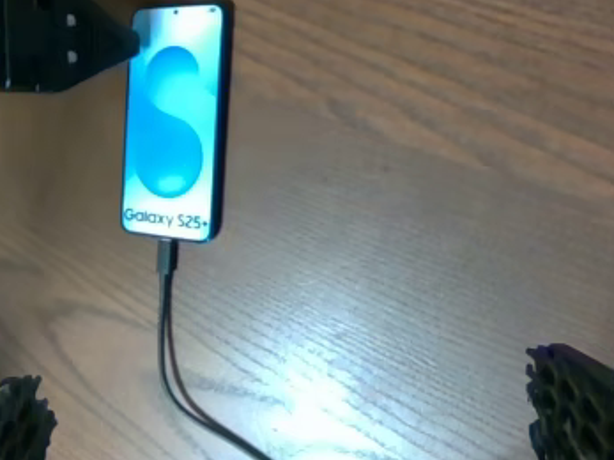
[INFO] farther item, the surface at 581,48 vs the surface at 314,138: The surface at 314,138.
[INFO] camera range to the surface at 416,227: 341 mm.
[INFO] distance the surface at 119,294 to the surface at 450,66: 274 mm.
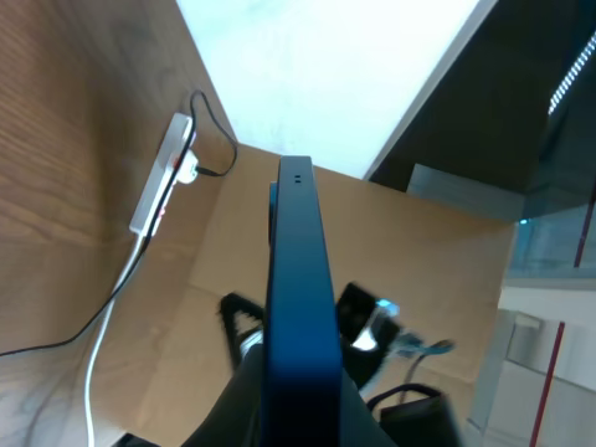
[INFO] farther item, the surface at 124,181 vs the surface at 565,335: The surface at 565,335.
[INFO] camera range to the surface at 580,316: 2298 mm.
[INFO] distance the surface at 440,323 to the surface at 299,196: 969 mm.
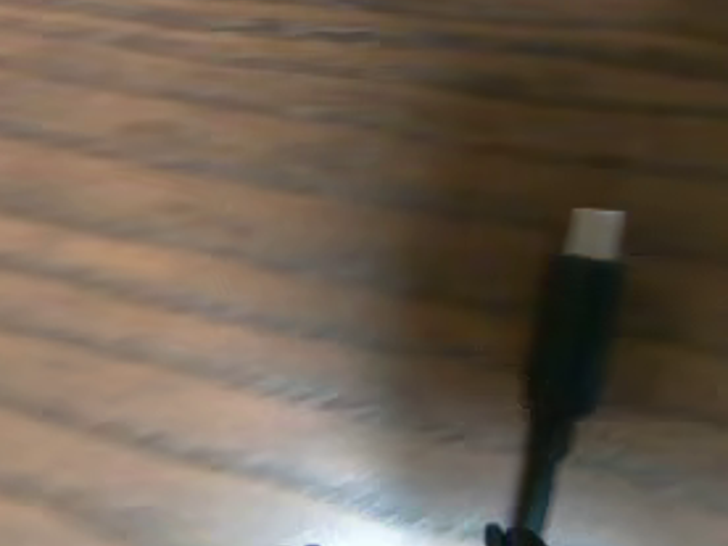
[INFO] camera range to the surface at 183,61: 140 mm.
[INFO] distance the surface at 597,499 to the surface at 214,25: 95 mm.
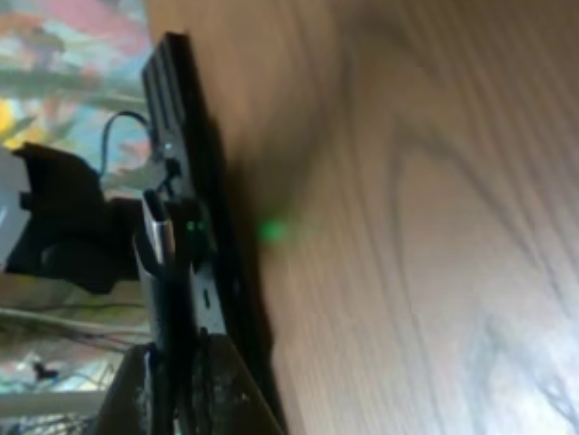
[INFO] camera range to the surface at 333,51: 402 mm.
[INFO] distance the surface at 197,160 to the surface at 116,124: 828 mm.
